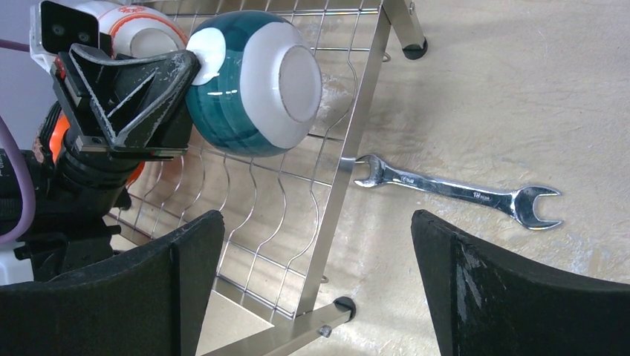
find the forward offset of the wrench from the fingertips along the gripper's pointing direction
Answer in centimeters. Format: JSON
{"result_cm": 6.3}
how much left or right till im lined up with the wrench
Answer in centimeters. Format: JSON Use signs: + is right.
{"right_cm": 15.5}
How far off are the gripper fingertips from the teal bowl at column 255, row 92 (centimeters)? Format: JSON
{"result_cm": 10.4}
